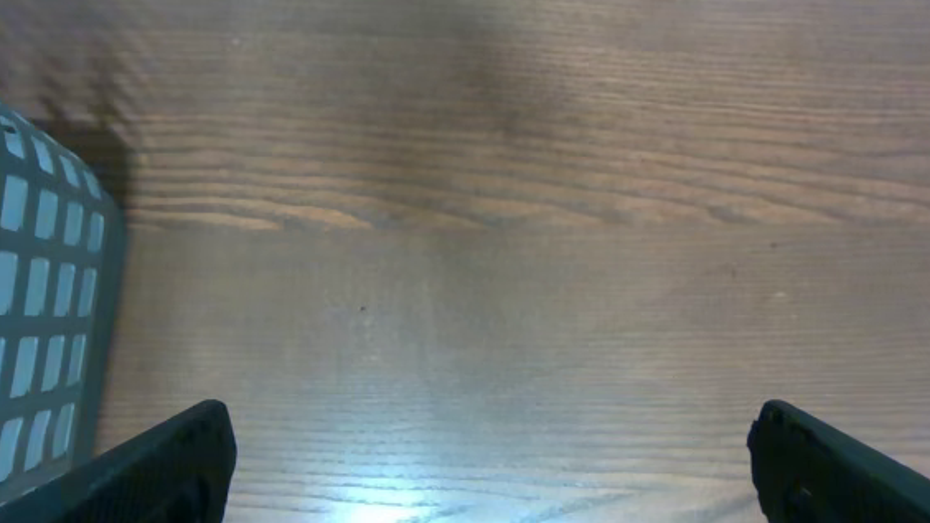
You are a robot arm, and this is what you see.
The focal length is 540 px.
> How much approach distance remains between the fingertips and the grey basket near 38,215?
About 158 millimetres.
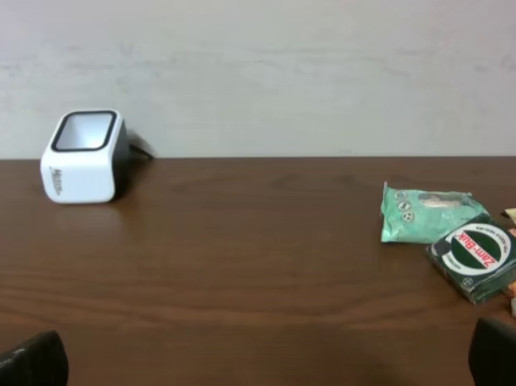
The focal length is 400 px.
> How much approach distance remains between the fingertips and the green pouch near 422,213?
About 304 millimetres.
